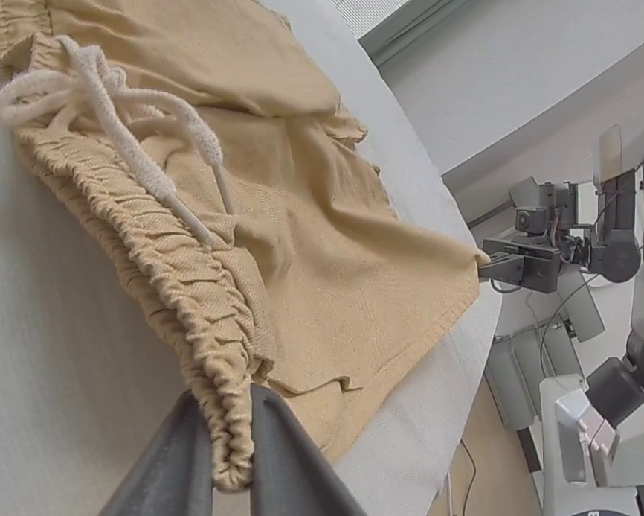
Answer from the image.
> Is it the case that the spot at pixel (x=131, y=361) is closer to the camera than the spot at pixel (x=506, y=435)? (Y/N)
Y.
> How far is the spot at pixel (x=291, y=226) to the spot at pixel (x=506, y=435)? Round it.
260 centimetres.
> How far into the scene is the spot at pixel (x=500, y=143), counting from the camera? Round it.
198 centimetres.
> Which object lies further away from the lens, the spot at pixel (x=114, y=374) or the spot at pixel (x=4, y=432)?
The spot at pixel (x=114, y=374).
